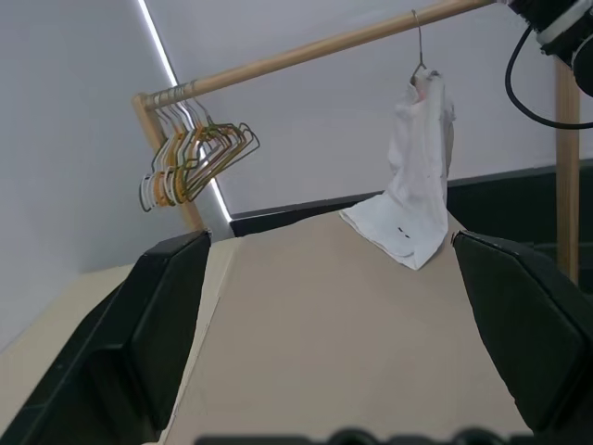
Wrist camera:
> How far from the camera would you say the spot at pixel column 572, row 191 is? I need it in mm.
785 mm.
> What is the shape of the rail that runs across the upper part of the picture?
The rail is a long, straight, rounded rod.
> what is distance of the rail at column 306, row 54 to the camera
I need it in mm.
640 mm.
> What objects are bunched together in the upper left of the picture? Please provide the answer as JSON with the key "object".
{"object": "hangers"}
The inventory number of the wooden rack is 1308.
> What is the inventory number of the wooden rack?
The inventory number of the wooden rack is 1308.
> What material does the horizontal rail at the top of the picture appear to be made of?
The rail appears to be made of wood.
